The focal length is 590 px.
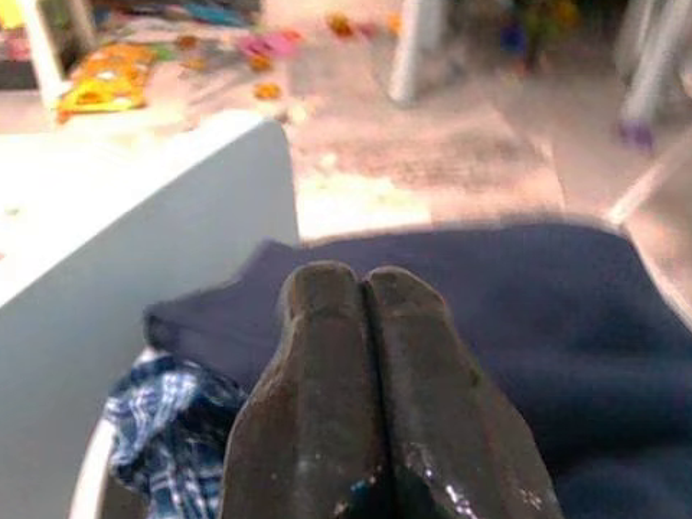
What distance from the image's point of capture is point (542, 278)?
16.0 cm

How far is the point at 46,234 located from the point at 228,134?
0.137 metres

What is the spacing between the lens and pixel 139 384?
0.795 feet

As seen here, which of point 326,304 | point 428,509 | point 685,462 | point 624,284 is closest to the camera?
point 428,509

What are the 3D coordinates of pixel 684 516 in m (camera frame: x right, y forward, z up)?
(0.052, 0.092, -0.040)

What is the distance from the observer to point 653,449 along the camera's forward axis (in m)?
0.108

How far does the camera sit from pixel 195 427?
0.223 m

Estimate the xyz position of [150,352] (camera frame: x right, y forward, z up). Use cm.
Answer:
(-8.8, 25.6, -4.2)

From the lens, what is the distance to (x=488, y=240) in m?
0.184

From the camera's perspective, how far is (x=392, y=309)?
0.234ft

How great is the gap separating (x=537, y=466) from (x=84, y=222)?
0.302 meters

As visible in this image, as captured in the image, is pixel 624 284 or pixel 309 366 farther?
pixel 624 284

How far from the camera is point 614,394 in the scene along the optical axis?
11.2 cm

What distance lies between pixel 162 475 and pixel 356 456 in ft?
0.664

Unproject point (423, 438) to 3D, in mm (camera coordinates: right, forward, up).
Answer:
(7, 53, -16)

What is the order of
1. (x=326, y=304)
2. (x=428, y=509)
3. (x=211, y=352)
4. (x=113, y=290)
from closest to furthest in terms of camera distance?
(x=428, y=509) < (x=326, y=304) < (x=211, y=352) < (x=113, y=290)

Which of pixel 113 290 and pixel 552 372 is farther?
pixel 113 290

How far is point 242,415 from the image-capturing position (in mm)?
61

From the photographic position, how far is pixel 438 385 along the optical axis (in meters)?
0.058

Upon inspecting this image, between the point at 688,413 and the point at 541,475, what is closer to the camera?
the point at 541,475

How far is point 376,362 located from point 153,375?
0.636ft

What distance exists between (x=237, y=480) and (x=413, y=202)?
1.342 m

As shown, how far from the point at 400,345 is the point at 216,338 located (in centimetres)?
17.9
